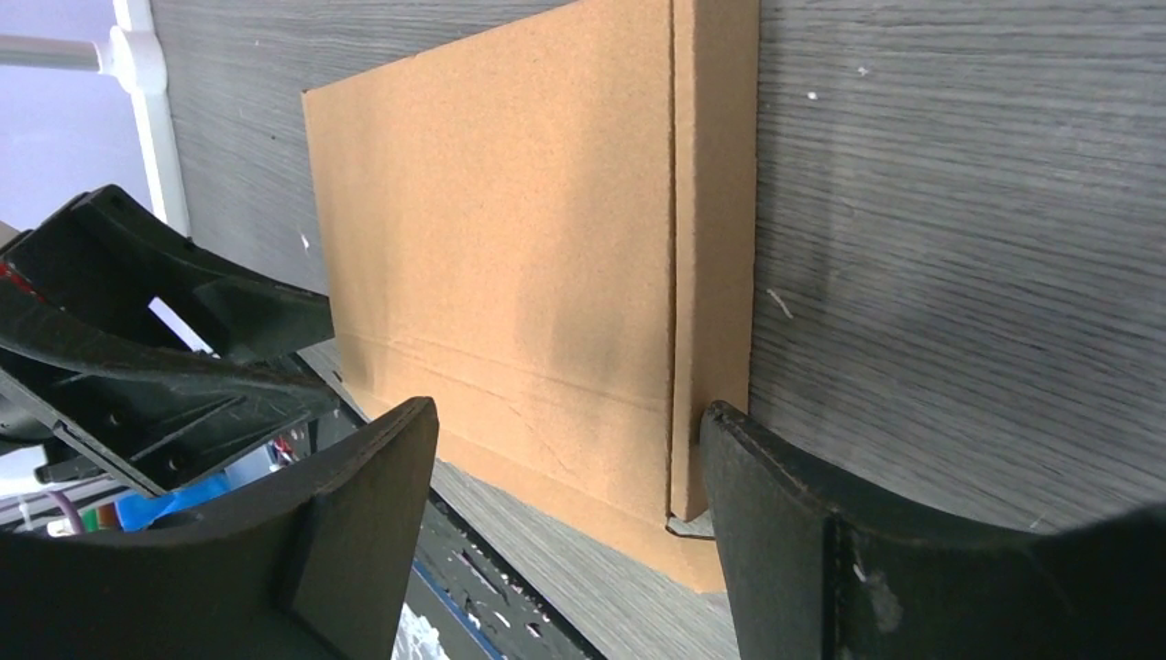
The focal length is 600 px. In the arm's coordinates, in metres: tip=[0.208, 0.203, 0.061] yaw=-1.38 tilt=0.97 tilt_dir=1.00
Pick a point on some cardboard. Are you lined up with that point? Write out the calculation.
Cardboard: pixel (536, 168)
Going straight down, the gripper lands at: (607, 394)
Error right in the picture ≈ -0.026 m
Error up in the picture ≈ 0.058 m
Picture right, in the arm's axes = (cos(yaw), sin(yaw)) = (cos(-1.38), sin(-1.38)) = (0.190, -0.982)
Picture up, in the arm's axes = (-sin(yaw), cos(yaw)) = (0.982, 0.190)
Move = error right * picture right + error up * picture up = -0.026 * (0.190, -0.982) + 0.058 * (0.982, 0.190) = (0.052, 0.037) m
Target = tip + move = (0.208, 0.203) + (0.052, 0.037) = (0.260, 0.240) m
Length of the move = sqrt(0.052^2 + 0.037^2) = 0.064 m
Lined up (within 0.02 m)? 0.064 >= 0.02, so no
